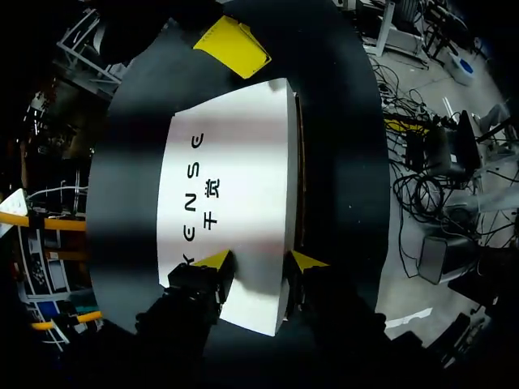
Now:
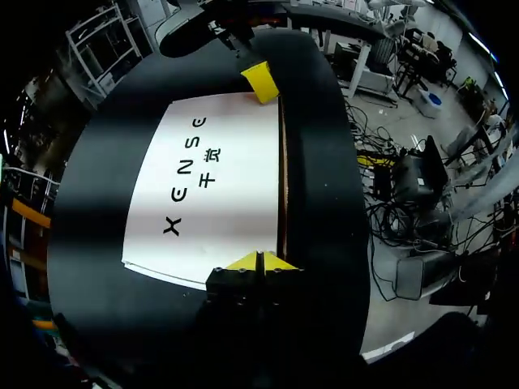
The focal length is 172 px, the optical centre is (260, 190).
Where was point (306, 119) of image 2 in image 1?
[333, 118]
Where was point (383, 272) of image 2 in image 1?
[409, 248]
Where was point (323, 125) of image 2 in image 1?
[352, 125]
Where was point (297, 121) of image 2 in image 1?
[321, 121]
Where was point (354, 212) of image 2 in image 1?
[375, 237]
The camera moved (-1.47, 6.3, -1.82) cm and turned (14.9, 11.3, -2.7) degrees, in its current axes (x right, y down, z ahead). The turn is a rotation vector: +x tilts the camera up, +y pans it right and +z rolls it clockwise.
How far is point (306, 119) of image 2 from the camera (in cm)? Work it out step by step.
Same point in image 1: (333, 118)
Lens distortion: too large to triangulate
Depth ≈ 20.3 cm
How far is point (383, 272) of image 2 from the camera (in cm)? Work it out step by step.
Same point in image 1: (409, 248)
Lens distortion: too large to triangulate
Depth ≈ 65.7 cm
